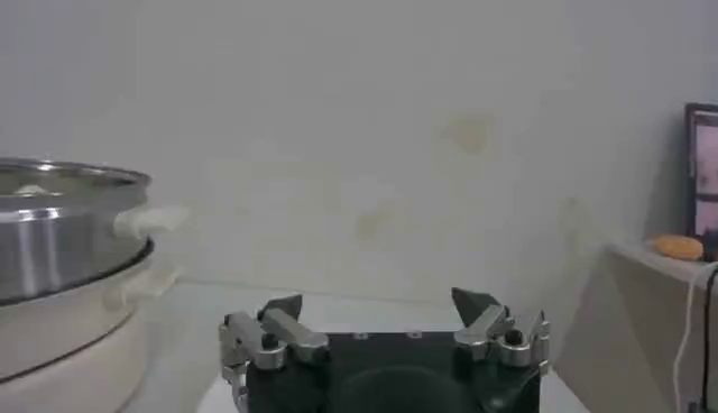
Point <147, 165> is how far from the camera (cm)? -> 64.7
Point <620, 364> is how far from the camera (cm)? -> 70.0
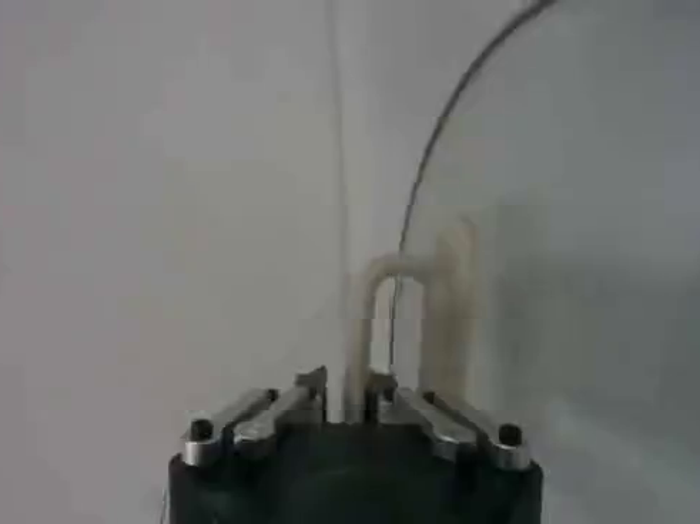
Point <593, 328> is how far from the camera (cm)? -> 19.8
Point <3, 501> is how far from the camera (cm)? -> 53.3
